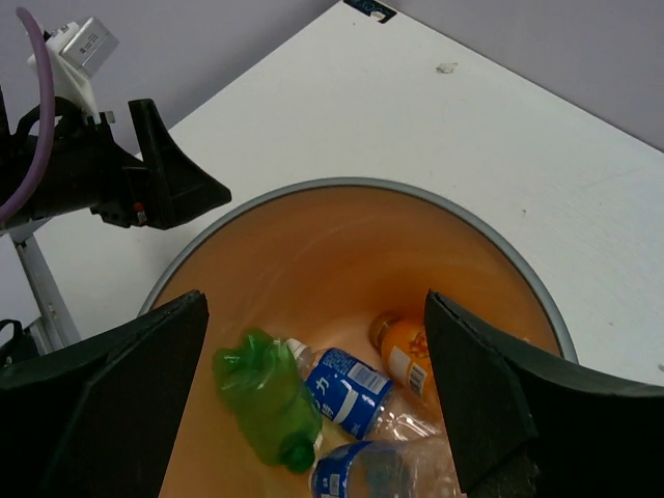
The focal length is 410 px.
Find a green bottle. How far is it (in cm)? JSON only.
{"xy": [261, 388], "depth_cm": 30.7}
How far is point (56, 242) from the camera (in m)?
0.630
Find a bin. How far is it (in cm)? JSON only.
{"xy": [316, 256], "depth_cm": 31.8}
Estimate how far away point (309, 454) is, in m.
0.334
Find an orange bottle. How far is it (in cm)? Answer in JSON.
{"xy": [397, 337], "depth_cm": 38.3}
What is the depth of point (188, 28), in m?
0.632
